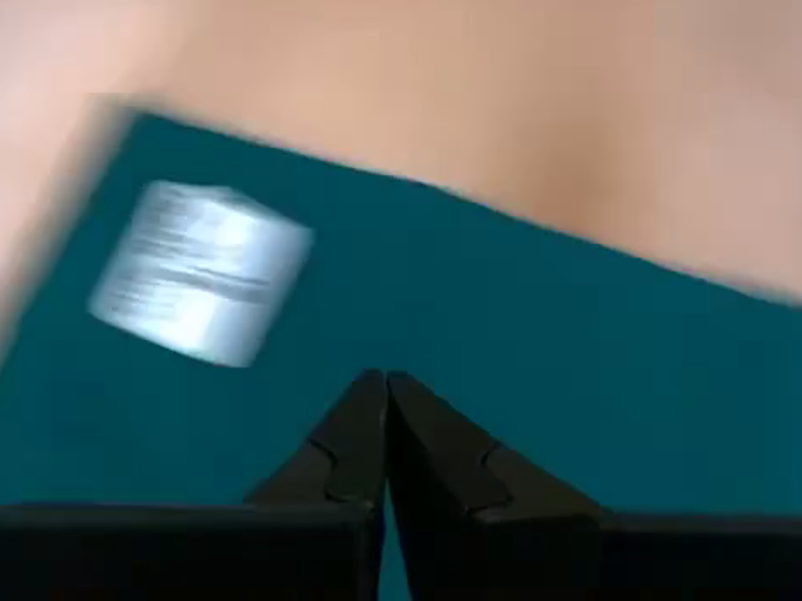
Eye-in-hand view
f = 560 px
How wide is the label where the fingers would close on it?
approximately 2.3 in
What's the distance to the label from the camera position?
approximately 7.0 in
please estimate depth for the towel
approximately 7.0 in
